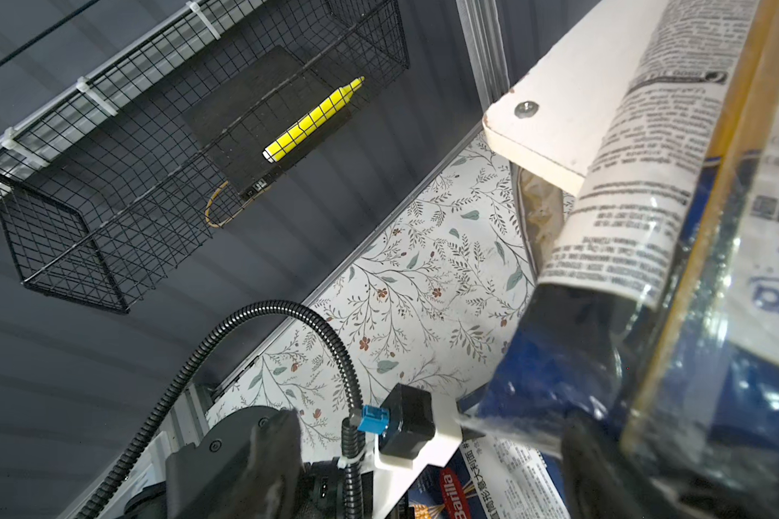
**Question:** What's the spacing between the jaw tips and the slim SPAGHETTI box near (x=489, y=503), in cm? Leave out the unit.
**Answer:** 30.6

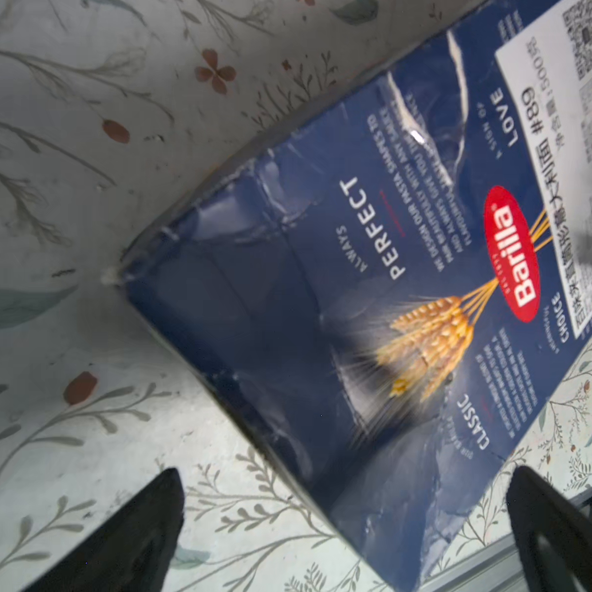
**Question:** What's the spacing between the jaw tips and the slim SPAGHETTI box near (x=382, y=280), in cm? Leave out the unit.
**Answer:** 5.6

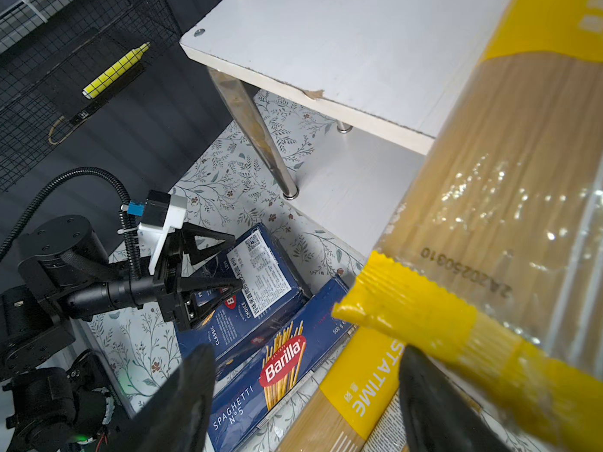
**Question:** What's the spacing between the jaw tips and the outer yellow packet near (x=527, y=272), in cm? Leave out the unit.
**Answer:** 7.3

